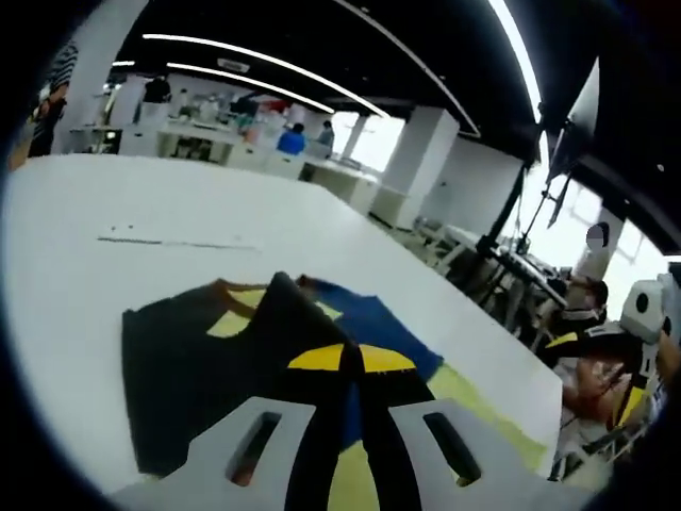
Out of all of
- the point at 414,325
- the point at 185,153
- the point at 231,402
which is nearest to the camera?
the point at 231,402

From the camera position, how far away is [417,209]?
159.78 inches

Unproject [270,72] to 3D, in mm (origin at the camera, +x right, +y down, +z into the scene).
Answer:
(-1963, -4433, 4035)

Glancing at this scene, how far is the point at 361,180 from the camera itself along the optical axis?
2834mm

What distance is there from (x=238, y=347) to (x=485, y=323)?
1.564 feet

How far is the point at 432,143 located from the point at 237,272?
4085 millimetres

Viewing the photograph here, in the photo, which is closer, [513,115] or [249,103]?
[513,115]

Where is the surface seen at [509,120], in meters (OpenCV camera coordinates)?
(2.582, -2.122, 2.511)

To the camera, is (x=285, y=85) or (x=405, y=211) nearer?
(x=405, y=211)

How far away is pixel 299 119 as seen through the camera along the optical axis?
501.1 cm

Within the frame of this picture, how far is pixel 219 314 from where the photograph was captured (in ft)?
0.656

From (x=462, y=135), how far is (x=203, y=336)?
520.5 cm

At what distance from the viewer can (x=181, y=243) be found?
27.0 cm

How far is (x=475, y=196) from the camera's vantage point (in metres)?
3.768

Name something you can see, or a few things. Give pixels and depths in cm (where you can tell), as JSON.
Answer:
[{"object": "table", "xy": [176, 243], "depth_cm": 26.4}, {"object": "dark fabric", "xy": [279, 310]}]

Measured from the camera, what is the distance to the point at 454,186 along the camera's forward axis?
4.072 meters

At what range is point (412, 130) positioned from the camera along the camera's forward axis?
3.721 m

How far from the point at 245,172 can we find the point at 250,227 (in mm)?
490
